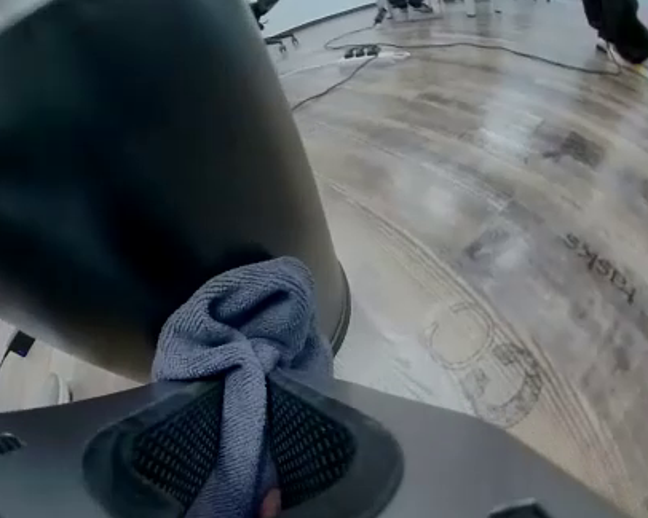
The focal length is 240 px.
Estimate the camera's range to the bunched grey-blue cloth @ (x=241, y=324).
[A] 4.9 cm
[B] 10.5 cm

B

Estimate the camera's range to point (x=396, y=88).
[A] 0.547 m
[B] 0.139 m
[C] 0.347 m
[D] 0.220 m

A

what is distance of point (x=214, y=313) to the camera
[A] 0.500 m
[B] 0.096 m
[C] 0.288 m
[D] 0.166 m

B

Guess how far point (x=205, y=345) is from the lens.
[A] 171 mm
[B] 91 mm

B

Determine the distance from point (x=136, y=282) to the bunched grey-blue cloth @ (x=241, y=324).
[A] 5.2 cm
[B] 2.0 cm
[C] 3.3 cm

A

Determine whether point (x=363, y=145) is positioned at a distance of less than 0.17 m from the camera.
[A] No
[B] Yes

A

